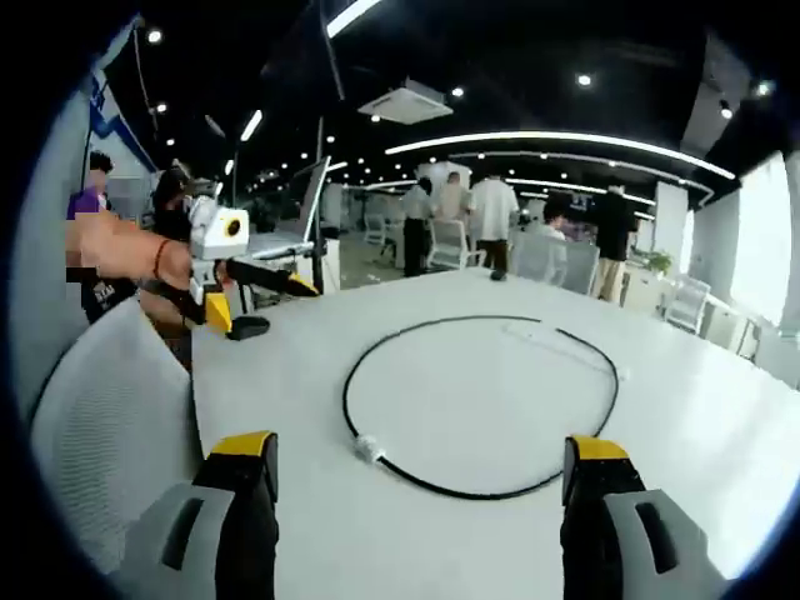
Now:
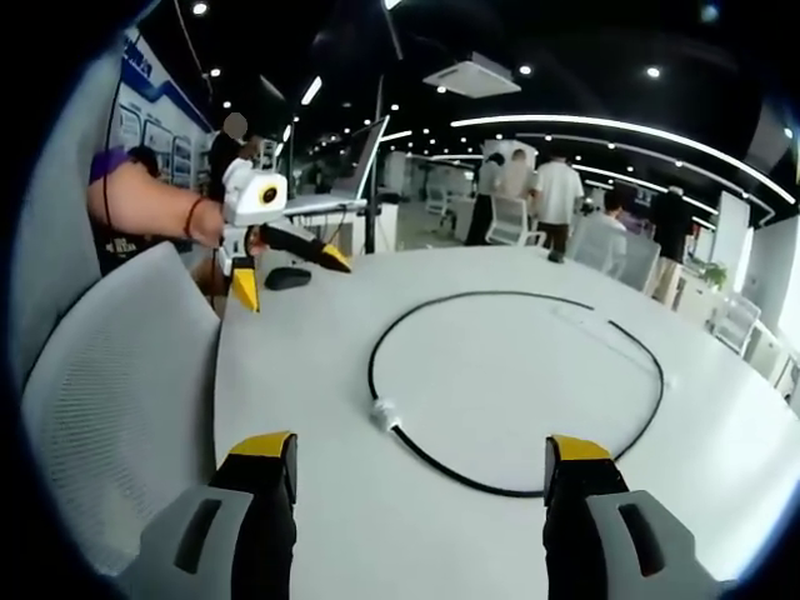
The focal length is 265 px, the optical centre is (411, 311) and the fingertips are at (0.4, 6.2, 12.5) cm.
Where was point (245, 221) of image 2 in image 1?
[213, 255]
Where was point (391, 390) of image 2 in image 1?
[370, 424]
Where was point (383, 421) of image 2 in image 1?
[368, 454]
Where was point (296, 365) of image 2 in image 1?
[274, 409]
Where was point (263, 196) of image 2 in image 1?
[228, 229]
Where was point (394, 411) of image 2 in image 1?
[377, 445]
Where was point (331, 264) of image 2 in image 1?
[300, 291]
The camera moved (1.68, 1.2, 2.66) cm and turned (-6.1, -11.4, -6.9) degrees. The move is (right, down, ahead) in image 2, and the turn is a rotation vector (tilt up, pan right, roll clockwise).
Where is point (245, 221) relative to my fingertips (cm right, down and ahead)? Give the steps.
Same point in image 1: (213, 255)
Lens distortion: too large to triangulate
Estimated depth ~ 23.6 cm
Right of the camera ~ -18.1 cm
Down from the camera ~ -9.8 cm
Offset = (right, down, depth) - fingertips = (-18.1, -9.8, 23.6) - (0.4, 6.2, 12.5) = (-18.5, -16.0, 11.1) cm
Would the fingertips close on that exact spot? no
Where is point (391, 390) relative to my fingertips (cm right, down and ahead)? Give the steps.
Same point in image 1: (370, 424)
Lens distortion: too large to triangulate
Estimated depth ~ 27.3 cm
Right of the camera ~ -2.1 cm
Down from the camera ~ 8.4 cm
Offset = (right, down, depth) - fingertips = (-2.1, 8.4, 27.3) - (0.4, 6.2, 12.5) = (-2.5, 2.2, 14.8) cm
Would the fingertips close on that exact spot? no
